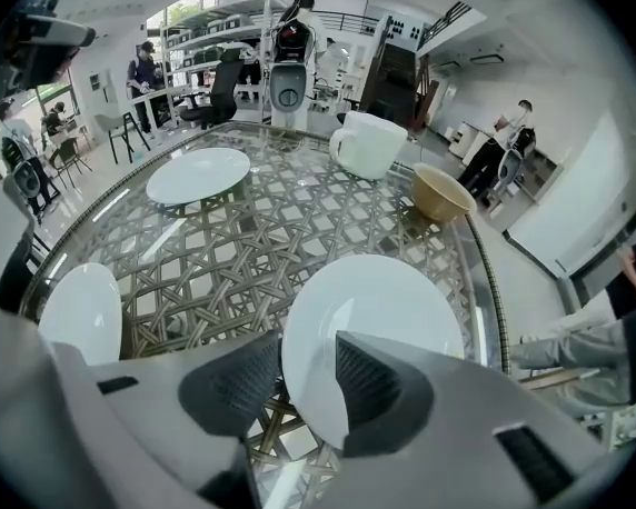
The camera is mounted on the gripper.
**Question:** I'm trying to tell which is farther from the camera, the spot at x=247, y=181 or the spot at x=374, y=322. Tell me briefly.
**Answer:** The farther one is the spot at x=247, y=181.

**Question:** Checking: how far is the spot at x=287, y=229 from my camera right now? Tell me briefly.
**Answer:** That's 18.7 centimetres.

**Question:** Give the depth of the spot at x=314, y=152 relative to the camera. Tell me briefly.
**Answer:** Estimated at 31.1 centimetres.

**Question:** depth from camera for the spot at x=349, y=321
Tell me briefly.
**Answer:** About 12.4 centimetres.

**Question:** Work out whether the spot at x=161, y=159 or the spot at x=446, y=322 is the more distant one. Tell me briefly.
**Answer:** The spot at x=161, y=159, I'd say.

